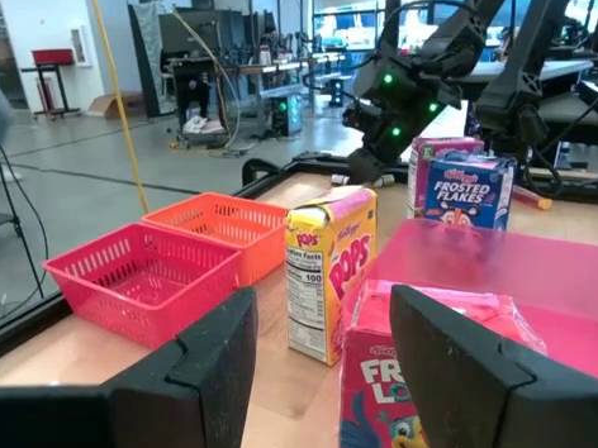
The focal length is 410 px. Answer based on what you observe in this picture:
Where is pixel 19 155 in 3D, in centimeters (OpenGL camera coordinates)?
(-293.0, 72.4, -416.5)

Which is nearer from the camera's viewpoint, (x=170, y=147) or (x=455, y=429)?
(x=455, y=429)

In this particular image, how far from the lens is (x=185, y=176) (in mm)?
3451

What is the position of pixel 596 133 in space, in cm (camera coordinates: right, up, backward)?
(62.0, 18.9, -87.5)

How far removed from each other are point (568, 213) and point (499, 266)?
283 mm

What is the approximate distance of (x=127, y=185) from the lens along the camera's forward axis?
10.797 feet

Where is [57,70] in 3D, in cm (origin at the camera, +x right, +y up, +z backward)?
(-304.0, 193.7, -503.0)

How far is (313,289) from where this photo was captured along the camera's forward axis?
0.291 m

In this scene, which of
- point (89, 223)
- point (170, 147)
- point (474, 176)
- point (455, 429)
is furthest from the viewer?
point (170, 147)

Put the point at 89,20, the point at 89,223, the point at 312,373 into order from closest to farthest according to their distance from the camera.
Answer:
the point at 312,373 < the point at 89,223 < the point at 89,20

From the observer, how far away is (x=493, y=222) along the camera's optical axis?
1.301ft

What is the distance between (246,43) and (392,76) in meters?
3.856

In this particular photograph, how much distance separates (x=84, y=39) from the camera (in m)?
4.922

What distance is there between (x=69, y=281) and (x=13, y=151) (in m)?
4.959

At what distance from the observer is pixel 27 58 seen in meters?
4.894

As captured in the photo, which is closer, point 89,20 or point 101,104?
point 89,20

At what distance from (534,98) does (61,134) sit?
17.735ft

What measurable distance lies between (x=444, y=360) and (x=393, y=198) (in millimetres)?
597

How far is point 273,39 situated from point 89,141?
2367 millimetres

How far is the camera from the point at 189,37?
12.466 feet

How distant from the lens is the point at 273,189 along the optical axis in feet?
2.329

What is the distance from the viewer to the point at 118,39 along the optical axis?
4.745m

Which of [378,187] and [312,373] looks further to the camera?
[378,187]
